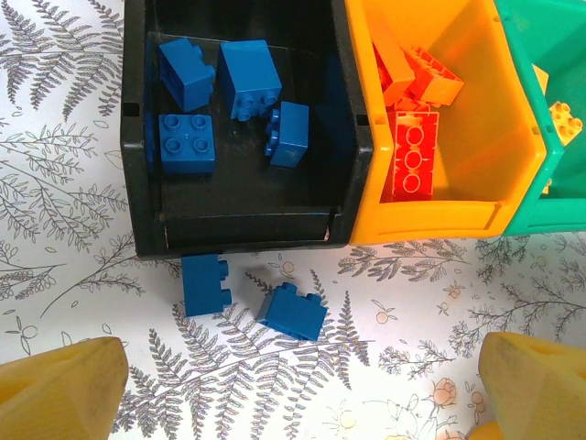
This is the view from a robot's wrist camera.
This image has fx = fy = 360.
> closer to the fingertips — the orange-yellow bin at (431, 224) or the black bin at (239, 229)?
black bin
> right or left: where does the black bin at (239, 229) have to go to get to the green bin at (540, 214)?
right
